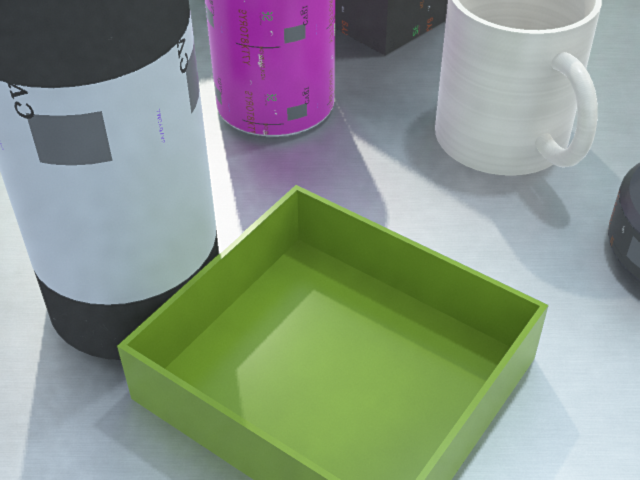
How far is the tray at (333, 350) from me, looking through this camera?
426 millimeters.
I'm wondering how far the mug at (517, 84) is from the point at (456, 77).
36 millimeters.
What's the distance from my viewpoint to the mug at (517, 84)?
475 millimeters.
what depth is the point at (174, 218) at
381 millimeters.
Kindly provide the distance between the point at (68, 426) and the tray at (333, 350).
124 millimeters.
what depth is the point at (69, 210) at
359 millimeters.
